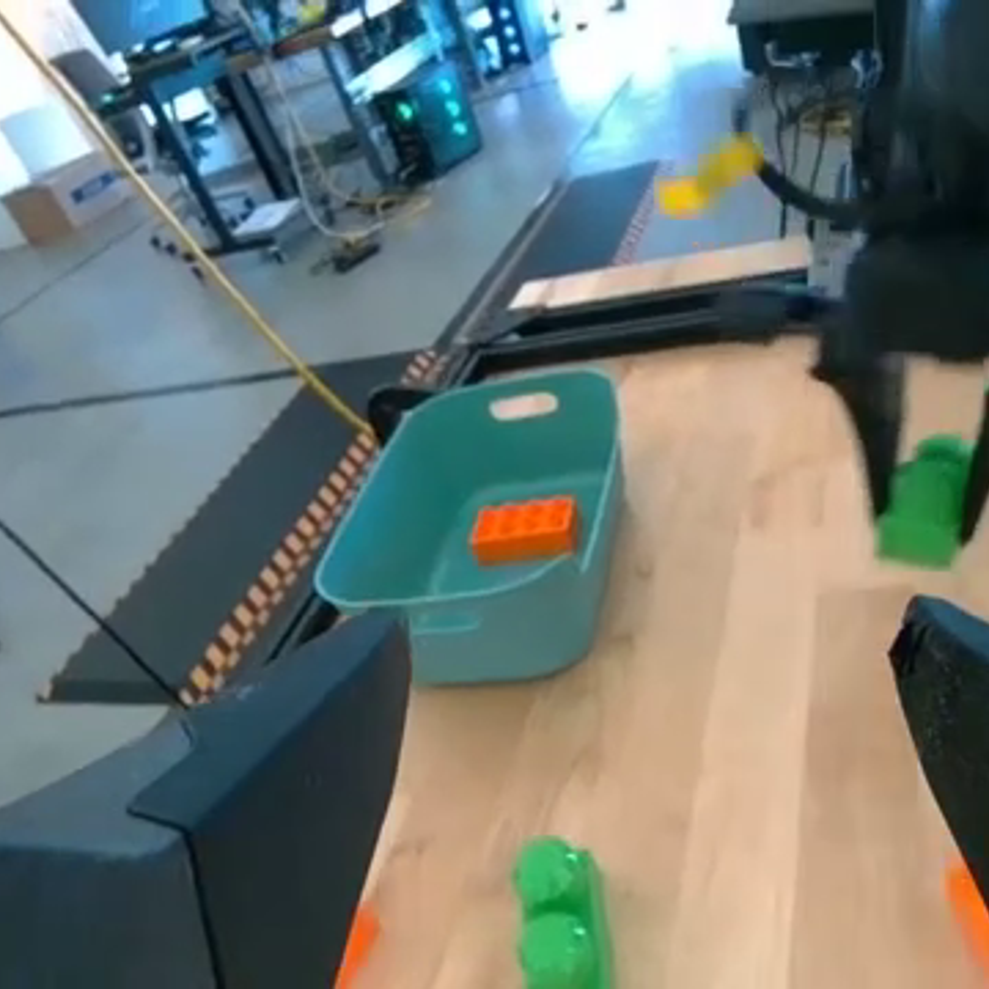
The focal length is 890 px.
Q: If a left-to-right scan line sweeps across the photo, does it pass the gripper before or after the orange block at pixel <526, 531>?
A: After.
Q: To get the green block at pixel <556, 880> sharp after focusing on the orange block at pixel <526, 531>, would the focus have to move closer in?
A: Yes.
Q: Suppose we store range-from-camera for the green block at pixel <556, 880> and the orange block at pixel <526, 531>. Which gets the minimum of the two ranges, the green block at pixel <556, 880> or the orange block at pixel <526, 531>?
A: The green block.
